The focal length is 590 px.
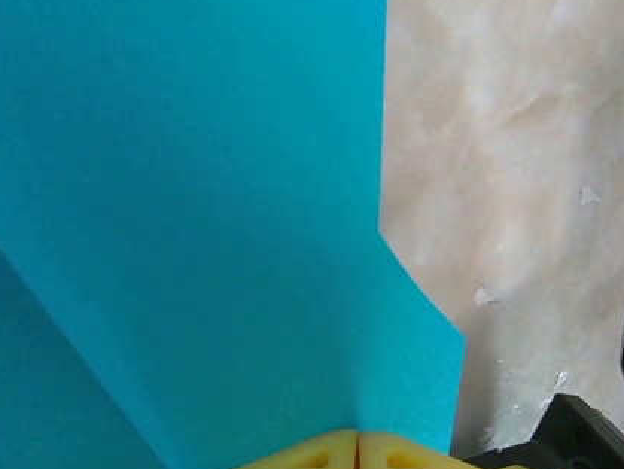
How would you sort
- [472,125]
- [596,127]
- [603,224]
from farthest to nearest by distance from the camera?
[603,224] > [596,127] > [472,125]

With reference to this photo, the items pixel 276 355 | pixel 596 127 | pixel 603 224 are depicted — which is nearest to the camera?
pixel 276 355

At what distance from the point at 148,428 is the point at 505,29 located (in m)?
0.098

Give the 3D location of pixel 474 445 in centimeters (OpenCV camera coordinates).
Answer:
(4.8, 6.3, 17.0)

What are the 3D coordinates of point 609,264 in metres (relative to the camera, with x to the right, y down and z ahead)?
(0.105, 0.010, 0.198)

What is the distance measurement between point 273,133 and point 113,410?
0.041 m

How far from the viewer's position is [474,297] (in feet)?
0.464

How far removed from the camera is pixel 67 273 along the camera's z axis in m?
0.066

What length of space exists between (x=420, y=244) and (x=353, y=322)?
0.091 feet

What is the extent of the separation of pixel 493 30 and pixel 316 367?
7.3 cm

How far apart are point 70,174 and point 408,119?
0.204 ft

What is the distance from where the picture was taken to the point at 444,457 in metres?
0.079

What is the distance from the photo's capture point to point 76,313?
6.8 cm

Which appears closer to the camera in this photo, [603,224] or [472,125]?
[472,125]

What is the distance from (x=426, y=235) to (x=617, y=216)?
0.104m

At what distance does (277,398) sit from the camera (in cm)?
9.2

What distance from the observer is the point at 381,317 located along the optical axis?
0.351 feet

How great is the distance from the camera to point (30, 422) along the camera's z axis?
6.9 centimetres

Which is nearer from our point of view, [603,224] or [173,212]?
[173,212]

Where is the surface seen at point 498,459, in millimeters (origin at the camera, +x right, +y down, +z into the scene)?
(48, 58, 146)

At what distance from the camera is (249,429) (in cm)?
8.9

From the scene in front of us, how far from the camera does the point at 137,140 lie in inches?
2.60
